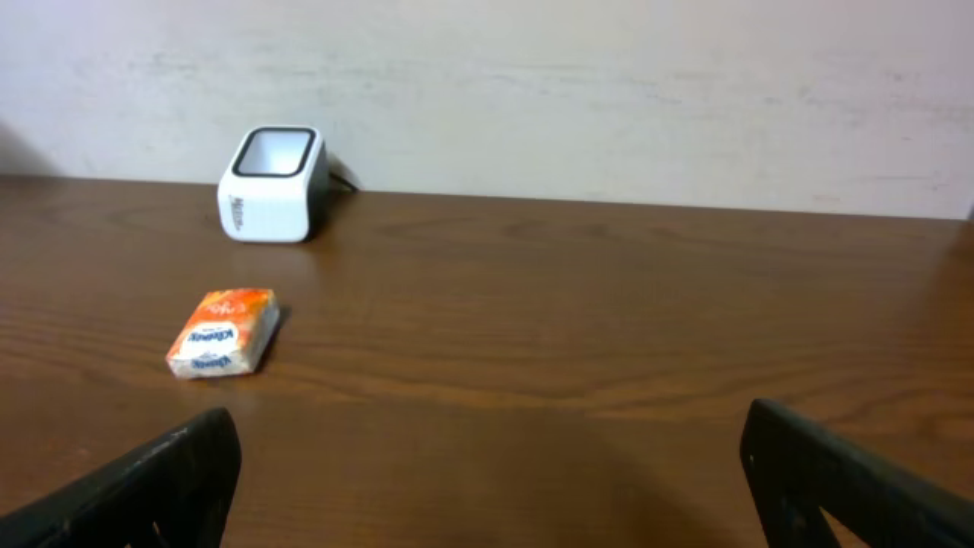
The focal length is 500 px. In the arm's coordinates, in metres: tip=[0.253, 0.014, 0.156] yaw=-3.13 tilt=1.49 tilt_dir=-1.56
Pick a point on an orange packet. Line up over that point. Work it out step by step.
Orange packet: at (224, 335)
Where the gripper would land: below the picture
Offset right in the picture ≈ -0.170 m
Offset up in the picture ≈ 0.196 m
Picture right, in the arm's axes = (cos(yaw), sin(yaw)) = (cos(-3.13), sin(-3.13)) = (-1.000, -0.012)
Picture up, in the arm's axes = (-sin(yaw), cos(yaw)) = (0.012, -1.000)
Move = offset right × picture right + offset up × picture up = -0.170 × (-1.000, -0.012) + 0.196 × (0.012, -1.000) = (0.172, -0.194) m
New position = tip + move = (0.253, 0.014) + (0.172, -0.194) = (0.425, -0.180) m
Distance to move = √(0.172² + (-0.194)²) = 0.259 m
Lined up before the move (within 0.02 m)? 0.259 ≥ 0.02, so no
